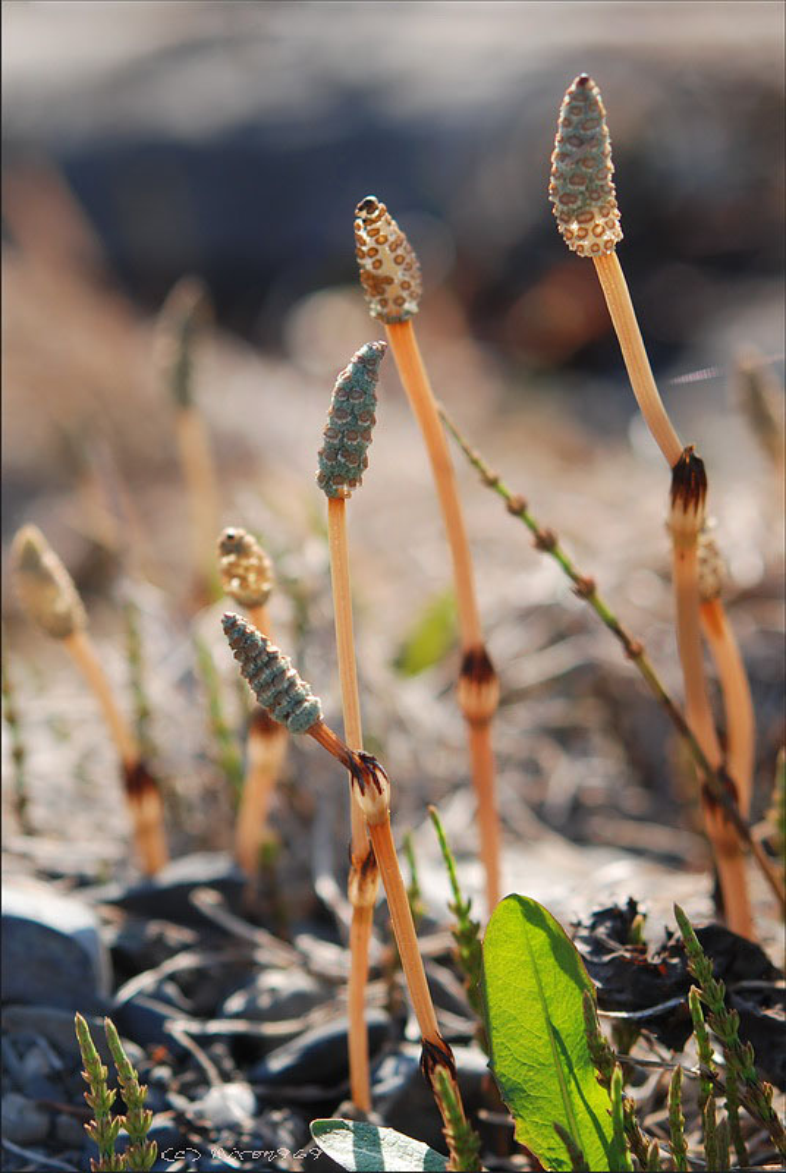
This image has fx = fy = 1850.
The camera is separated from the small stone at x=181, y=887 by 0.334 m.
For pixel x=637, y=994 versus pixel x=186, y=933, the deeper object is pixel x=186, y=933.
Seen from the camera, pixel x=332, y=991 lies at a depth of 0.315 m.
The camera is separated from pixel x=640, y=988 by 0.252 m.
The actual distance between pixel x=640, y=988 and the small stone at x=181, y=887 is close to 0.109 m.
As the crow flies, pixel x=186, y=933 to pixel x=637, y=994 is 0.104 m.
